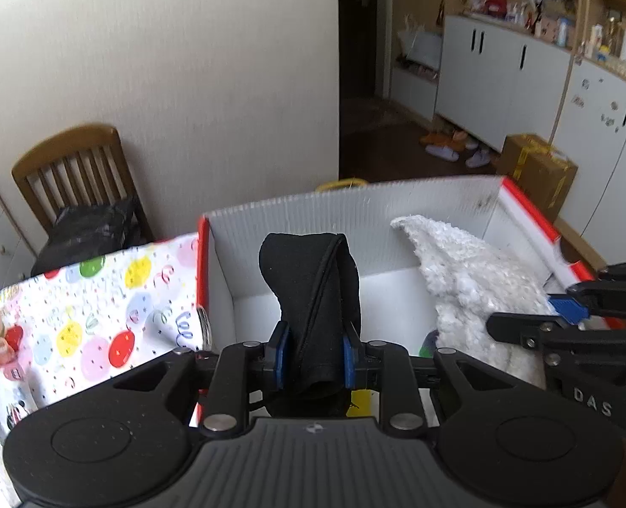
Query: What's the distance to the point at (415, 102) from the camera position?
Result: 230.1 cm
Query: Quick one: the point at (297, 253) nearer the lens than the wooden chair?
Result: Yes
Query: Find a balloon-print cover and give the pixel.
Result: (84, 310)
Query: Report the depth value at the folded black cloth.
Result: 14.3 cm
